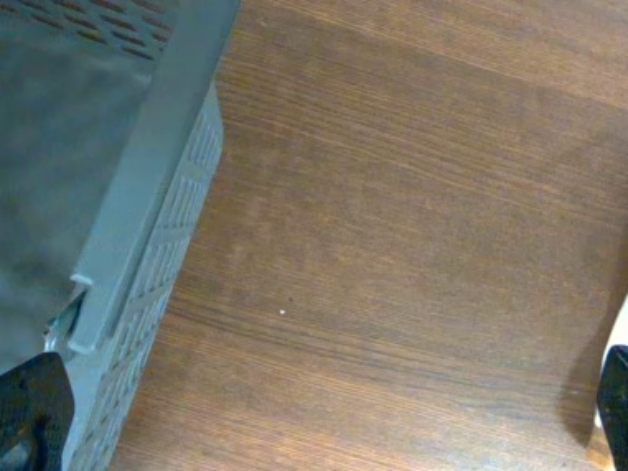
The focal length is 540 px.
Is the grey basket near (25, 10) positioned to the left or right of the gripper in this frame? -> left
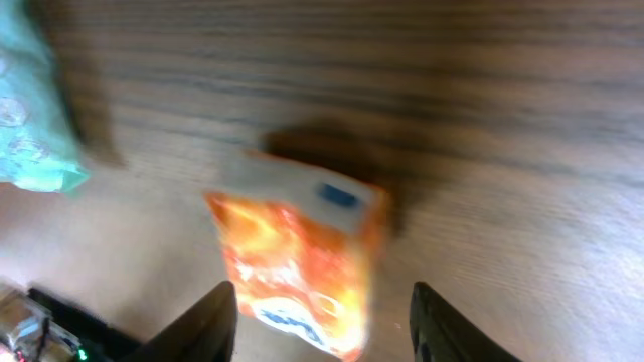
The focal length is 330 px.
Is the pale green pouch positioned to the left or right of the gripper in this frame? -> left
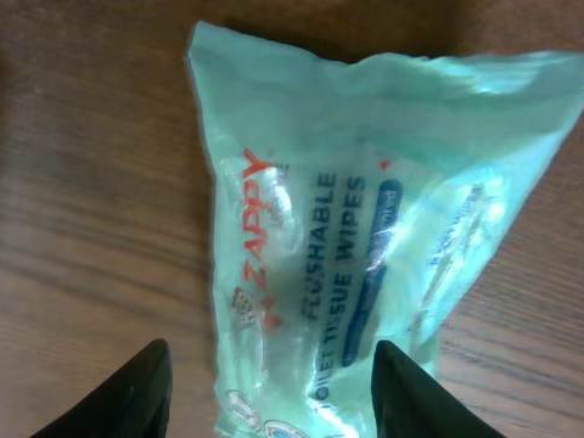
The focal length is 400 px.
Is the pale green pouch near (382, 153) positioned to the left or right of the gripper in this frame? -> right
